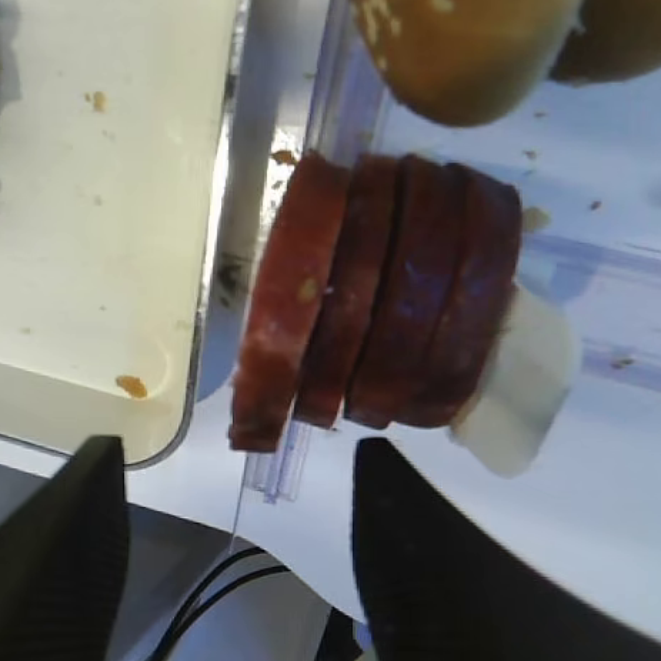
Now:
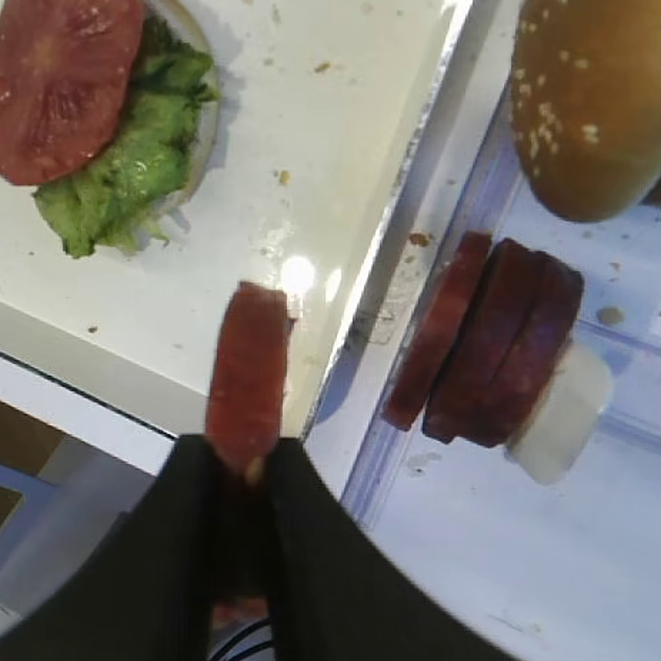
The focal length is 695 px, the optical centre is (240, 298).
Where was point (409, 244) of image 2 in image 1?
[273, 165]
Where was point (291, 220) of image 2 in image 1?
[122, 156]
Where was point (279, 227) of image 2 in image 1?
[109, 167]
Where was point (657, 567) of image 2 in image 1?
[618, 498]
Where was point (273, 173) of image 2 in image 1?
[84, 97]
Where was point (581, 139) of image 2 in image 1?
[428, 6]
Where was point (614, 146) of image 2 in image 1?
[478, 12]
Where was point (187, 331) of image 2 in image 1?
[33, 312]
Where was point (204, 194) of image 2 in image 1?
[6, 139]
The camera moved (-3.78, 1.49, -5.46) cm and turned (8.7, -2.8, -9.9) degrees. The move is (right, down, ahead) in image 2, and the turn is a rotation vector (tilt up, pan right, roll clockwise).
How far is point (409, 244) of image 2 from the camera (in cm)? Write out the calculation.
Match in image 1: (273, 165)
Lens distortion: small
Without the rotation = (273, 165) rotated by (-8.7, 2.8, 9.9) degrees = (319, 282)
Disparity in x = 319 − 409 = -90 px
Pixels from centre = 319 − 240 = 79 px
Depth = (focal length × move right − pixels from centre × move ahead) / disparity = (695 × (-3.78) − 79 × (-5.46)) / (-90) = (-2627.1 − (-431.34)) / (-90) = -2195.76 / (-90) = 24.4 cm
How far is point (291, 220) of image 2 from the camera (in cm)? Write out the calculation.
Match in image 1: (122, 156)
Lens distortion: small
Without the rotation = (122, 156) rotated by (-8.7, 2.8, 9.9) degrees = (175, 249)
Disparity in x = 175 − 291 = -116 px
Pixels from centre = 175 − 240 = -65 px
Depth = (focal length × move right − pixels from centre × move ahead) / disparity = (695 × (-3.78) − (-65) × (-5.46)) / (-116) = (-2627.1 − 354.9) / (-116) = -2982 / (-116) = 25.7 cm
